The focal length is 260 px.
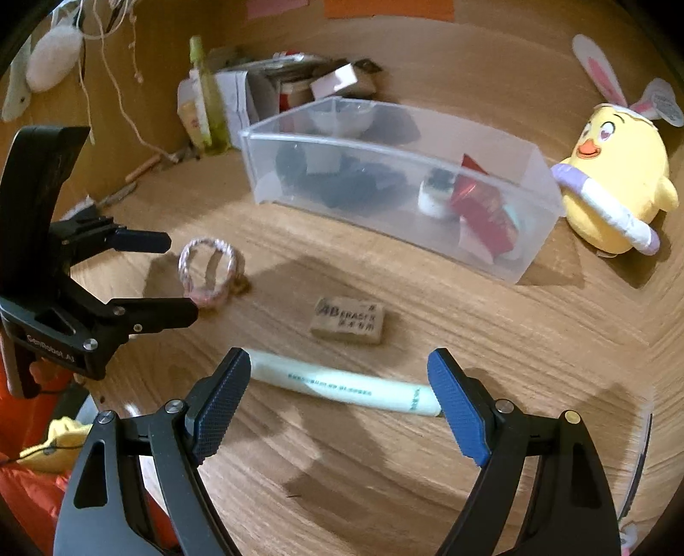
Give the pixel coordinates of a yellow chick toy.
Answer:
[619,171]

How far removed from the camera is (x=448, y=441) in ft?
0.350

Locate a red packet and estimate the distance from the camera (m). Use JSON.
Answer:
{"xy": [483, 210], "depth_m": 0.145}

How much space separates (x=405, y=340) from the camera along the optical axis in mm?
147

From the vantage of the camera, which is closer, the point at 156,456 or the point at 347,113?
the point at 156,456

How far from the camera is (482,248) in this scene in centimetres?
16.6

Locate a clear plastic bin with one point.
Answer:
[384,140]

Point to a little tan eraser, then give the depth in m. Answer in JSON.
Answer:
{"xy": [347, 321], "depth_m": 0.145}

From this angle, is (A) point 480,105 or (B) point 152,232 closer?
(B) point 152,232

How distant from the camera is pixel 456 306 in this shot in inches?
6.31

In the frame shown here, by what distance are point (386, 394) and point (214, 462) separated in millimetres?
96

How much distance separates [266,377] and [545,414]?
0.163m

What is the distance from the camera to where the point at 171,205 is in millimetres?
272

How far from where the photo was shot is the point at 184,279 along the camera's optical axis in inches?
6.46

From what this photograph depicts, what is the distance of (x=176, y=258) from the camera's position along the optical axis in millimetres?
205

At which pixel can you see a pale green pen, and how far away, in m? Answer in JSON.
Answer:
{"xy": [342, 386], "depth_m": 0.117}

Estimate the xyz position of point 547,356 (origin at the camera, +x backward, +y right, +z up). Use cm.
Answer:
(-12.8, 14.0, -4.8)

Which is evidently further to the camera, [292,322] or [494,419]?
[292,322]

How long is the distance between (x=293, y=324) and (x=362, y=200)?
0.346 feet

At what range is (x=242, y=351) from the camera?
106mm

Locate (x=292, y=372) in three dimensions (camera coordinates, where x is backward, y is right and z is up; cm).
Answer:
(-12.3, -2.2, -4.4)

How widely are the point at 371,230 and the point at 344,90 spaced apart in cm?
24.3
